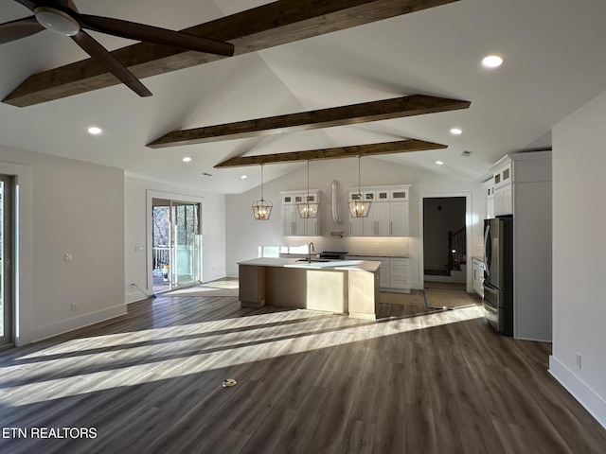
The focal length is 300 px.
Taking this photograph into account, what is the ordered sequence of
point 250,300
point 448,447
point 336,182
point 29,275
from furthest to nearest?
point 336,182 → point 250,300 → point 29,275 → point 448,447

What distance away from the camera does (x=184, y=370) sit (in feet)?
10.7

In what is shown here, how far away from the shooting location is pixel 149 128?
447 cm

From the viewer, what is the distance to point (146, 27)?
62.2 inches

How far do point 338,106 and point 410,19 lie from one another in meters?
2.14

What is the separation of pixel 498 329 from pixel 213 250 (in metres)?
7.25

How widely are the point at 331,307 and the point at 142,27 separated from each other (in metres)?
4.82

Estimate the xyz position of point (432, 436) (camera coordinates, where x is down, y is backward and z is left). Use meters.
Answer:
(1.56, -2.22, -0.96)

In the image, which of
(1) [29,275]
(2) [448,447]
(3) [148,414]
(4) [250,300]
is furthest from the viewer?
(4) [250,300]

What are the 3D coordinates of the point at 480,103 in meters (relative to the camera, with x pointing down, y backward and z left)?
(-1.28, -3.09, -1.84)

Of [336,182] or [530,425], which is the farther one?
[336,182]

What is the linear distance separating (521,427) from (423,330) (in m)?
2.19

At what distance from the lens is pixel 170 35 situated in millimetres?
1637

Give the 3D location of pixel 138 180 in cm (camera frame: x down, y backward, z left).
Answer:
(-100, -636, 350)

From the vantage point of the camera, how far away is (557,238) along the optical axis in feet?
10.2

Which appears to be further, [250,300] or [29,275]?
[250,300]

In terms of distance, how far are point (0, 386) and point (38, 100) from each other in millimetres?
2914

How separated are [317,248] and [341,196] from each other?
158 centimetres

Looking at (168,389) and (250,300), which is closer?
(168,389)

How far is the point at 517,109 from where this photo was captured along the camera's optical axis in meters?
2.96

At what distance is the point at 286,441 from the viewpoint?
2.18m

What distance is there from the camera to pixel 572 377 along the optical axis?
2.78 m

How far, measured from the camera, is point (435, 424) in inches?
92.7
